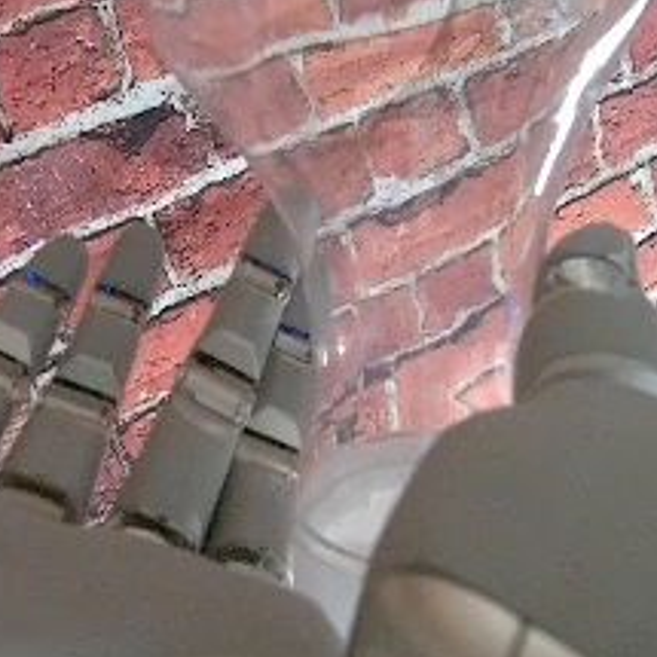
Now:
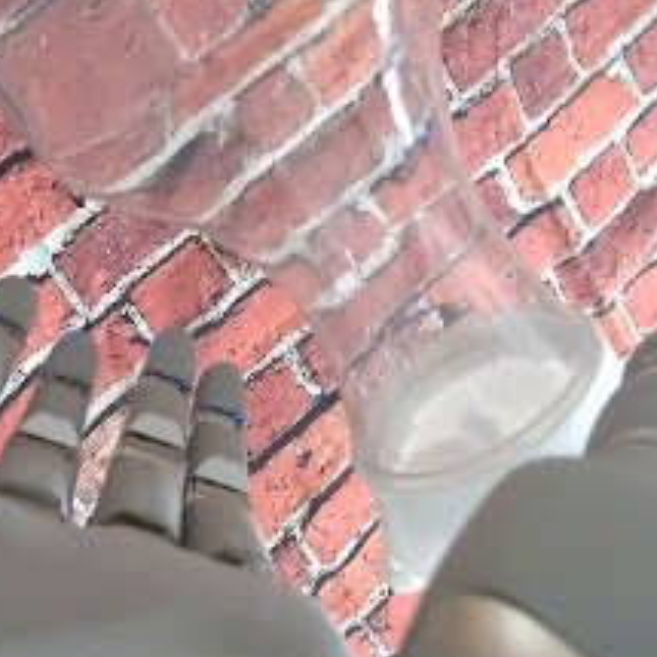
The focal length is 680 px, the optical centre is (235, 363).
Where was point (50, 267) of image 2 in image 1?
out of view
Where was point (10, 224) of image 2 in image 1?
out of view
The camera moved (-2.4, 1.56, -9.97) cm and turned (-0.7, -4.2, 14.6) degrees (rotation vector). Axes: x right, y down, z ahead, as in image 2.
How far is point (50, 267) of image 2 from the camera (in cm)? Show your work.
Same point in image 1: out of view, so can't triangulate
Depth by eye ≈ 59.5 cm
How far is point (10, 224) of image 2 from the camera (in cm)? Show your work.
Same point in image 1: out of view, so can't triangulate
Depth by eye ≈ 57.6 cm
